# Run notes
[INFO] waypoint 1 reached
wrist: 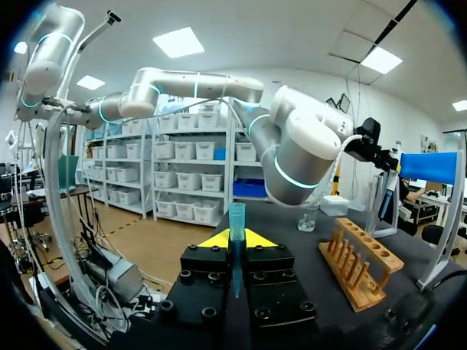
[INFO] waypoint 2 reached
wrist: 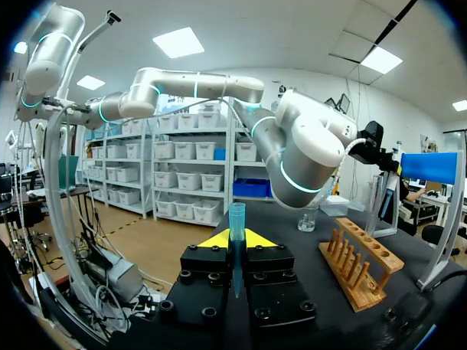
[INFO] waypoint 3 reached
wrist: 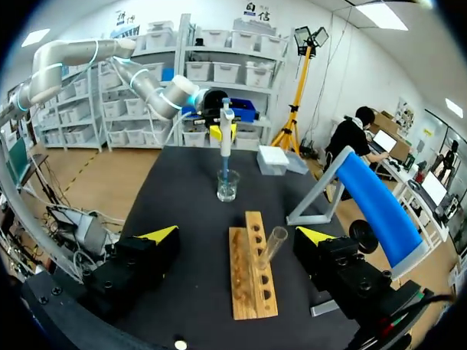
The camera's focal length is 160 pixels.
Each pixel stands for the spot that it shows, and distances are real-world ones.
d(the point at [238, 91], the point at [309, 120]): 1.2 m
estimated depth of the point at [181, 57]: 1.3 m
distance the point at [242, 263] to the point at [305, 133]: 2.6 m
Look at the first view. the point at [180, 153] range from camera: 2.1 m
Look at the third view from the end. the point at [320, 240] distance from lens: 0.4 m
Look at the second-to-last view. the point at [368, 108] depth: 2.0 m
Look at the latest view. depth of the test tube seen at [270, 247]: 0.2 m
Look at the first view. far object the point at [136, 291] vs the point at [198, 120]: the point at [198, 120]
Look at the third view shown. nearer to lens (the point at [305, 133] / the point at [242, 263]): the point at [242, 263]
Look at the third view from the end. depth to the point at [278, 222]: 0.6 m
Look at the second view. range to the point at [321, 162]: 0.2 m
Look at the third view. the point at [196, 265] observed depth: 0.3 m
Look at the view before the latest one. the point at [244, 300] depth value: 0.2 m
